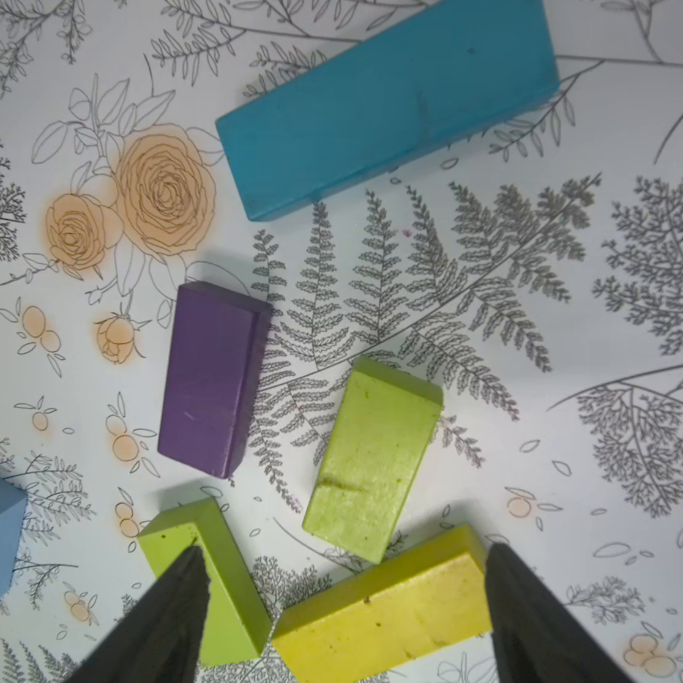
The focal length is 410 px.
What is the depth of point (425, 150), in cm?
11.7
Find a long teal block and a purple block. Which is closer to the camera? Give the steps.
Long teal block: at (459, 68), depth ≈ 10.5 cm
Purple block: at (222, 320), depth ≈ 13.5 cm
Depths: 10.5 < 13.5
Answer: long teal block
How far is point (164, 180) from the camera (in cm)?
14.5
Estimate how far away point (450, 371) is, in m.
0.14
